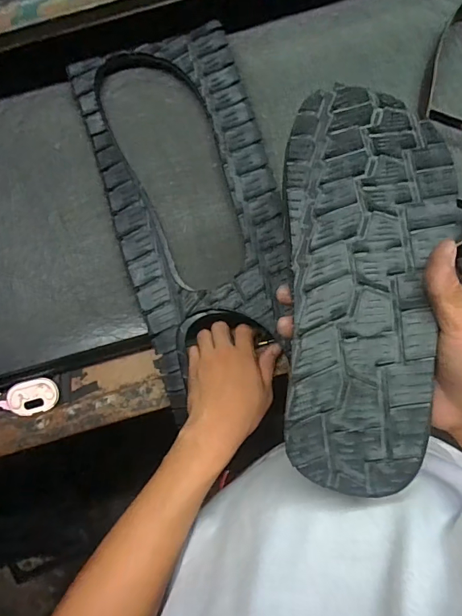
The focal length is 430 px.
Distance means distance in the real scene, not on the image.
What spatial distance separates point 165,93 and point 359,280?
0.366m

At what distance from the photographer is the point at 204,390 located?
438 millimetres

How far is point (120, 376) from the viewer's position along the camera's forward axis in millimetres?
542

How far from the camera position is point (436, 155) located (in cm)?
29.6

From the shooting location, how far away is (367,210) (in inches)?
11.59

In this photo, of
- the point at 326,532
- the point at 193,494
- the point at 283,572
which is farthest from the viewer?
the point at 193,494

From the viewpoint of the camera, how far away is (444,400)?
29.1 centimetres

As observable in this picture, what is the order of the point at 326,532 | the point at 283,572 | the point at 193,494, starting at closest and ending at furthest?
1. the point at 283,572
2. the point at 326,532
3. the point at 193,494

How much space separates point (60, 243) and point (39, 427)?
0.214 metres

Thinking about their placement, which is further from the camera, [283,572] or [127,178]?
[127,178]

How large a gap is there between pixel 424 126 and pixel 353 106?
0.053m

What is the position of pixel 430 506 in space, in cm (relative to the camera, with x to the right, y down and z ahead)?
(15.4, 15.3, 33.2)

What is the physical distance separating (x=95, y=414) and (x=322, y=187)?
1.184 ft

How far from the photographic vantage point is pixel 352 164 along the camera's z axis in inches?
12.02

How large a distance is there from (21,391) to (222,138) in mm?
384

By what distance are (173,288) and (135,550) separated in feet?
0.822

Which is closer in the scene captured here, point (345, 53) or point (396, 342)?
point (396, 342)

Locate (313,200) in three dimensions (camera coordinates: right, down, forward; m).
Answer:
(0.059, -0.076, 0.305)

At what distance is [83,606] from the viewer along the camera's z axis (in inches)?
13.36

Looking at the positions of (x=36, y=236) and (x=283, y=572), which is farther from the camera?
(x=36, y=236)

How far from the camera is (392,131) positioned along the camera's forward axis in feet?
1.012

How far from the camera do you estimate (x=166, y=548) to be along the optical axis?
36.8 centimetres

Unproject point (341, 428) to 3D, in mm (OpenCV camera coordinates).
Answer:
(72, 79, 282)
